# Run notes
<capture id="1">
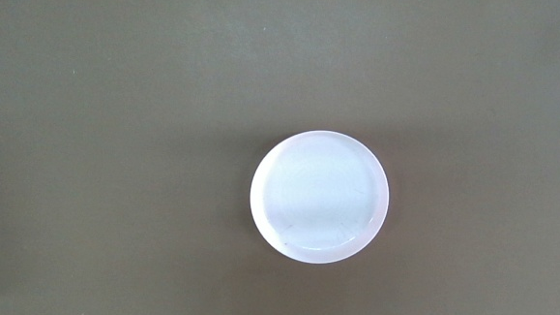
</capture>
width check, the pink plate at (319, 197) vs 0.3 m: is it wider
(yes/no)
no

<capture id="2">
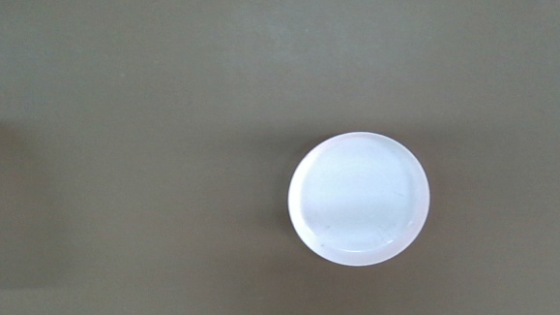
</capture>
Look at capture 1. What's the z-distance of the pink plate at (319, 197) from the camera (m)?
0.514 m.

